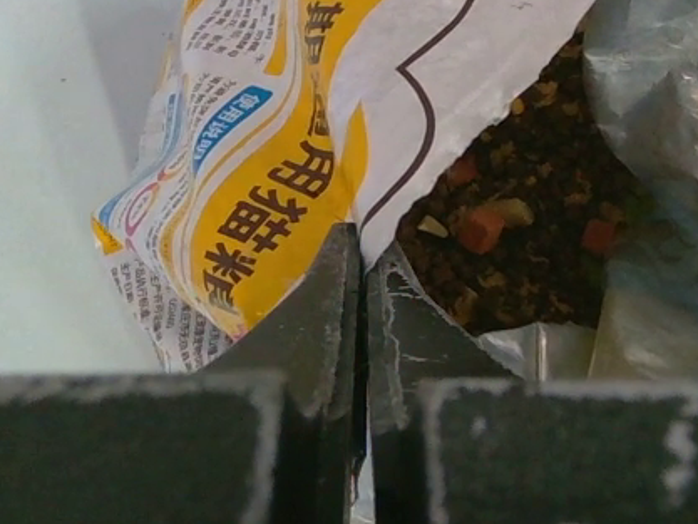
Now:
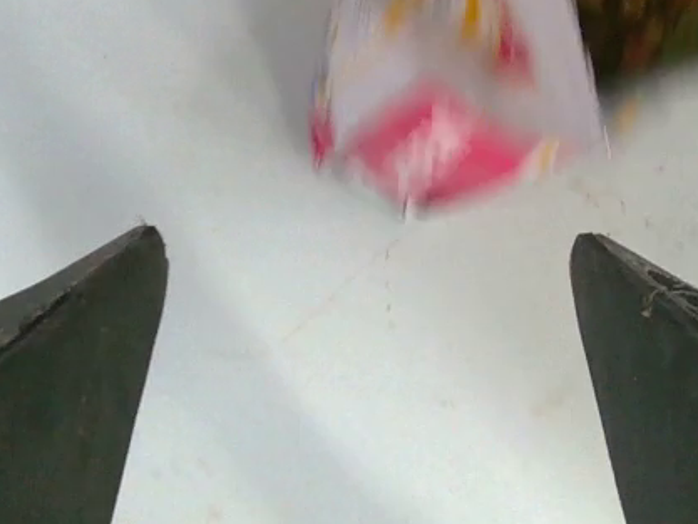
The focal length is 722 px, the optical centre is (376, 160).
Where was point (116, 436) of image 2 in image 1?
on the gripper
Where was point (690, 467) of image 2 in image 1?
on the gripper
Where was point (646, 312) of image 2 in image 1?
on the gripper
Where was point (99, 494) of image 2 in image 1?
on the gripper
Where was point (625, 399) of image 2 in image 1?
on the gripper
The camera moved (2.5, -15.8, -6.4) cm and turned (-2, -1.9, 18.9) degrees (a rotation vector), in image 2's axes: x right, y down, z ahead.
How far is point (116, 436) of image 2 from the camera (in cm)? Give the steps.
Match in image 1: it moves with the camera, so can't triangulate
Depth by eye ~ 12.1 cm
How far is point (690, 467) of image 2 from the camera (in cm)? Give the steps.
Match in image 1: it moves with the camera, so can't triangulate
Depth by eye ~ 9.5 cm
